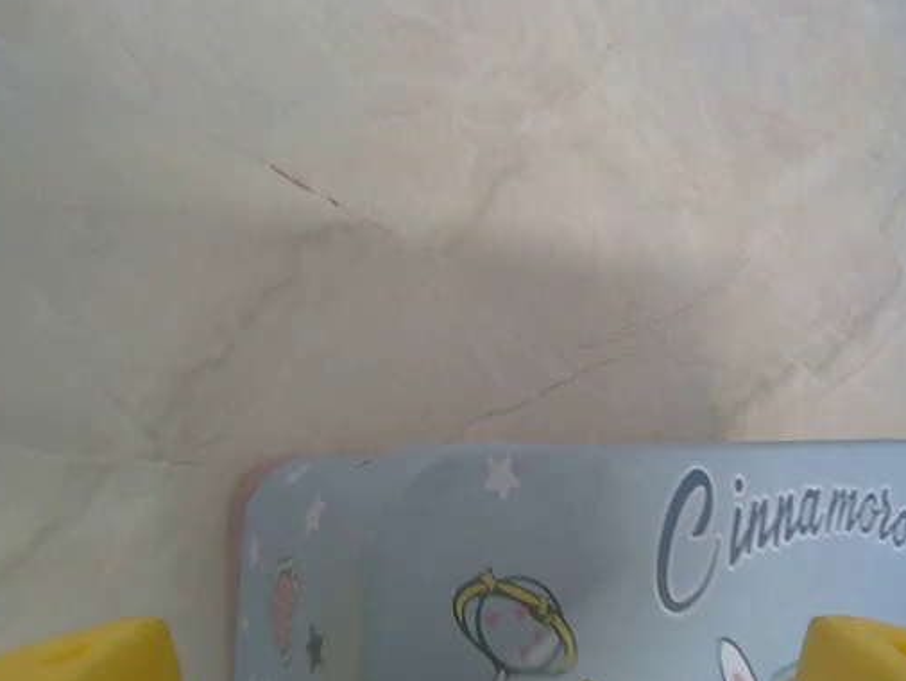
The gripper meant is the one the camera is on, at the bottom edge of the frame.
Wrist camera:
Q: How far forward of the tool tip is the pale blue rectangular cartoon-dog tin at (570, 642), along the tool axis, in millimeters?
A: Still 6 mm.
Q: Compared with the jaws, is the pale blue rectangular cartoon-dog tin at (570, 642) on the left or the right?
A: Looks like right.
